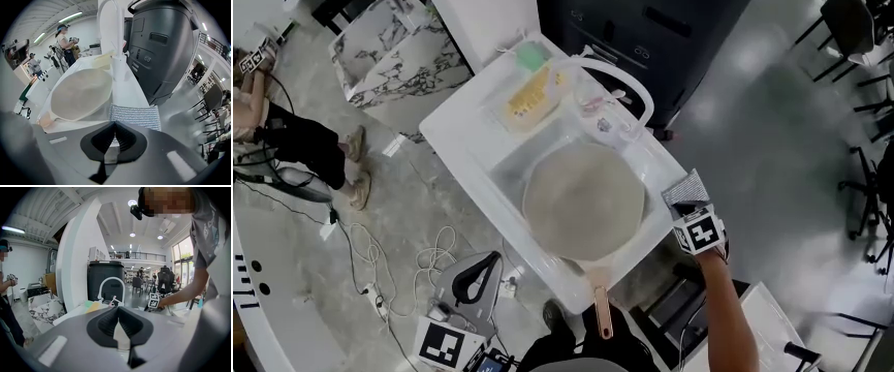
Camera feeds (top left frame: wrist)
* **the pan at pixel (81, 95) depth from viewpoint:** 27.2 centimetres
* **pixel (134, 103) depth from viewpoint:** 17.5 centimetres
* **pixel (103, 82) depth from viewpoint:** 28.2 centimetres
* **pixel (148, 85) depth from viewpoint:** 41.1 centimetres
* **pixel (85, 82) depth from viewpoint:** 30.8 centimetres
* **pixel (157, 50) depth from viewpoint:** 23.1 centimetres
